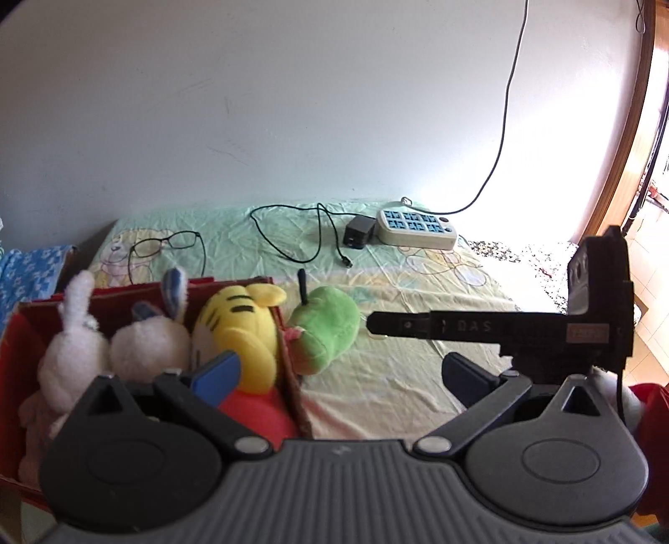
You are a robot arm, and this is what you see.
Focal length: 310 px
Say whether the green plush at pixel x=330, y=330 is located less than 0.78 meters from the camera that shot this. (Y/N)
Y.

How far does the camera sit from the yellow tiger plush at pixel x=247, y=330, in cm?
Estimated at 20.2 centimeters.

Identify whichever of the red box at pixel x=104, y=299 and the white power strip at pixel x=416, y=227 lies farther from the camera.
The white power strip sits farther back.

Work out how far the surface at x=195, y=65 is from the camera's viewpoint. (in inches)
It's about 17.0 inches away.

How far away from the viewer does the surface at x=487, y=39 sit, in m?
I'd say 0.522 meters.

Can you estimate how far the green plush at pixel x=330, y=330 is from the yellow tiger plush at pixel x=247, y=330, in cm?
Just about 12.8 centimeters.

